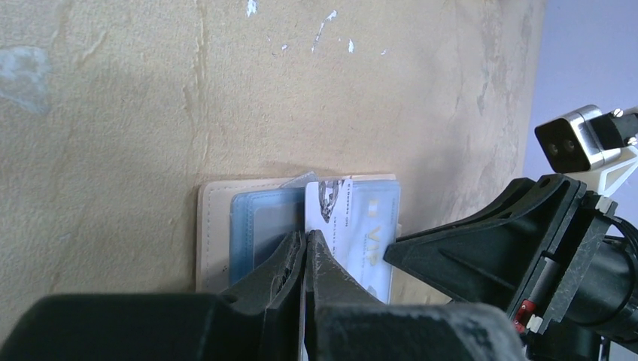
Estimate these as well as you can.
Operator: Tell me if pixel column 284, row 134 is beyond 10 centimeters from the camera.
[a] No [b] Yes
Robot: b
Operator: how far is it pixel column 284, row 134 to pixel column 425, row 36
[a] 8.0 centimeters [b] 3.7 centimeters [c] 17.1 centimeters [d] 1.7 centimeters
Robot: c
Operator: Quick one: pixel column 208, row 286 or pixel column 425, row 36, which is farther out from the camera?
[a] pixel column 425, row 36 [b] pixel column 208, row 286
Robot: a
